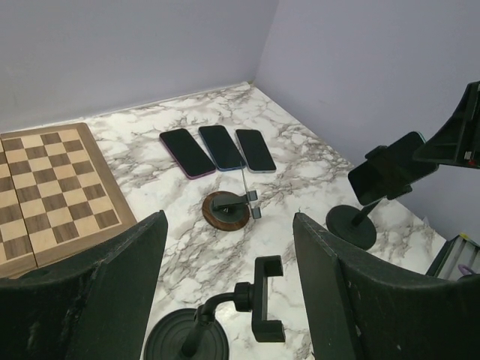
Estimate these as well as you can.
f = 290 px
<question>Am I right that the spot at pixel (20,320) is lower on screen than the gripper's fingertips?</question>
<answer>yes</answer>
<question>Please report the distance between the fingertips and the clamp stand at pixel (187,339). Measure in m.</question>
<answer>0.288 m</answer>
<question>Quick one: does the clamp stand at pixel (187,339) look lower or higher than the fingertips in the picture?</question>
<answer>lower</answer>
